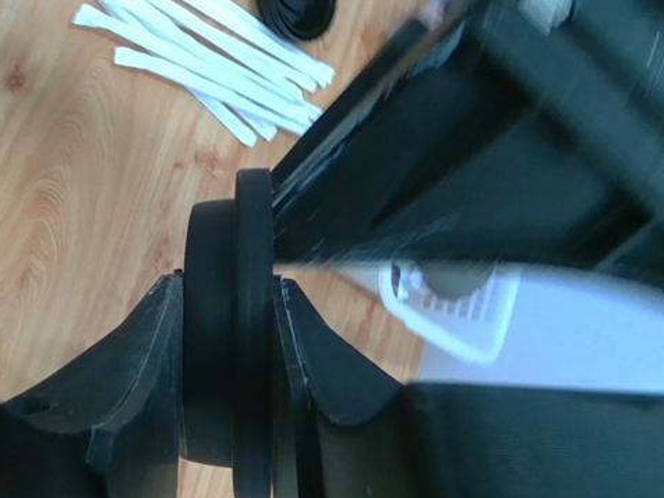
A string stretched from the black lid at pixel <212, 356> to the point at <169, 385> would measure 2.2 cm.
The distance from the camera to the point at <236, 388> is 12.8 cm.
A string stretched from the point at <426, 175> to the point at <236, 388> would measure 6.9 cm.
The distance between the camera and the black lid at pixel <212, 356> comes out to 13.1 cm.
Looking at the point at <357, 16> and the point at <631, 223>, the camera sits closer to the point at <631, 223>.
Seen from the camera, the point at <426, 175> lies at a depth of 15.2 cm.
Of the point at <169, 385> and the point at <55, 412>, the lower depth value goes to the point at <55, 412>.
